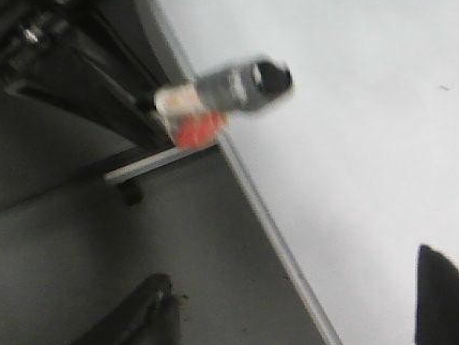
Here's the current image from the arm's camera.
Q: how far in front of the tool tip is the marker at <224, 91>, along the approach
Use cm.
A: 9.7
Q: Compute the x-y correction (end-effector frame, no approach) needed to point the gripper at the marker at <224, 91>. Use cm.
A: 2.8 to the left, 2.7 up
